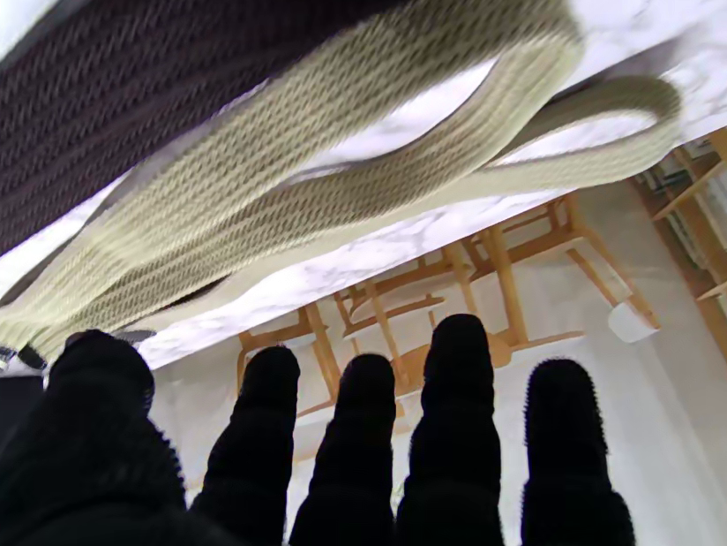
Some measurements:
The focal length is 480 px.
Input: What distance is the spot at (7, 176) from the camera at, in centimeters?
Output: 17 cm or so.
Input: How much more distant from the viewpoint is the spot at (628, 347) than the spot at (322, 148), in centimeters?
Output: By about 42 cm.
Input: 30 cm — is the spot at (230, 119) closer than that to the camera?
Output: yes
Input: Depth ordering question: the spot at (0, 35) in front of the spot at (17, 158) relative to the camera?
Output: yes
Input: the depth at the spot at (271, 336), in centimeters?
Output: It's roughly 74 cm from the lens.
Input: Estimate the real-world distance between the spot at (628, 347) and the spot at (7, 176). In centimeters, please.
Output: About 65 cm, straight-line.
